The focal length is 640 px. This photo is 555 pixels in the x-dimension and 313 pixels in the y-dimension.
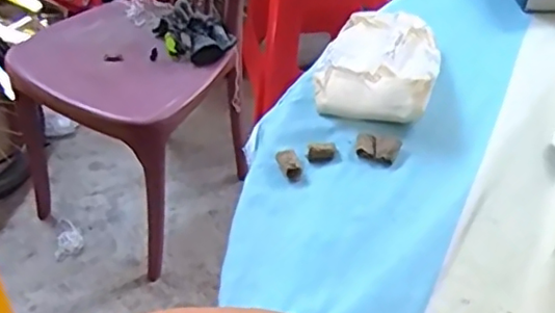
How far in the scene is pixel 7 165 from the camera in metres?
1.757

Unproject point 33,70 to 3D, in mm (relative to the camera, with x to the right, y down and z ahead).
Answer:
(-493, -175, 1355)

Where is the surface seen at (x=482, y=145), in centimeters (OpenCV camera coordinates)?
(18.3, -1.0, 55.9)

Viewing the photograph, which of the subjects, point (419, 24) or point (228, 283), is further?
point (419, 24)

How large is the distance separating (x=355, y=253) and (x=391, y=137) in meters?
0.132

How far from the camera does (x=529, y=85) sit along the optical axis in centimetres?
62.3

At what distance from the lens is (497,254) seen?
472 millimetres

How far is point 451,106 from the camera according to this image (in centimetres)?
60.1

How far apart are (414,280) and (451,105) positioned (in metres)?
0.216

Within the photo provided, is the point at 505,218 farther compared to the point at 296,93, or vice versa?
the point at 296,93

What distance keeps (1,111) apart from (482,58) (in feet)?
4.948

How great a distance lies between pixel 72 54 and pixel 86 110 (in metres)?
0.199

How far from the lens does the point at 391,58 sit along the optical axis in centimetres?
59.3

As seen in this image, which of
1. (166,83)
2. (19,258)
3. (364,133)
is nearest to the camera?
(364,133)

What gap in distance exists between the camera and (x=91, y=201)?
5.623 ft

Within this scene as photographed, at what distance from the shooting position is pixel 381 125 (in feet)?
1.865

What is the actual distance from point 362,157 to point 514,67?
22.5 centimetres

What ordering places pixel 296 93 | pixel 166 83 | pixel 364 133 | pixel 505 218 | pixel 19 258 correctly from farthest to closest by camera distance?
pixel 19 258 > pixel 166 83 > pixel 296 93 > pixel 364 133 > pixel 505 218

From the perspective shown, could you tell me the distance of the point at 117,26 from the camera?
1458mm

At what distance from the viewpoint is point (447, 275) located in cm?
45.4

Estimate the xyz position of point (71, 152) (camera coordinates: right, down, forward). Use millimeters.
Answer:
(-573, -11, 1848)

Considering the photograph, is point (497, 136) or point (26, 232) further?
point (26, 232)

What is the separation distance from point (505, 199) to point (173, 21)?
989 millimetres
